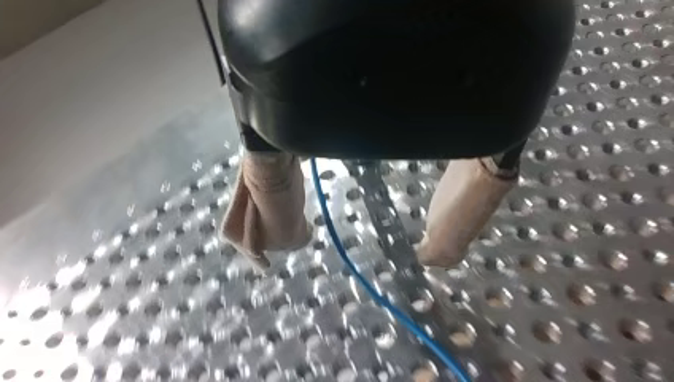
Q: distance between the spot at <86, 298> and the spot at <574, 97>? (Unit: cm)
Roughly 24.6 cm in a straight line.

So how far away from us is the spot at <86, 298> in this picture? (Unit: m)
About 0.216 m from the camera.

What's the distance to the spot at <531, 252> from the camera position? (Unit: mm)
Looks like 188 mm.

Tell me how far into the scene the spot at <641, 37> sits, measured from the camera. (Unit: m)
It's roughly 0.254 m from the lens.

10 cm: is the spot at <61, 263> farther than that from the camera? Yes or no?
Yes.

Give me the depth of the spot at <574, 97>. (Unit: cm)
Approximately 23.6 cm.

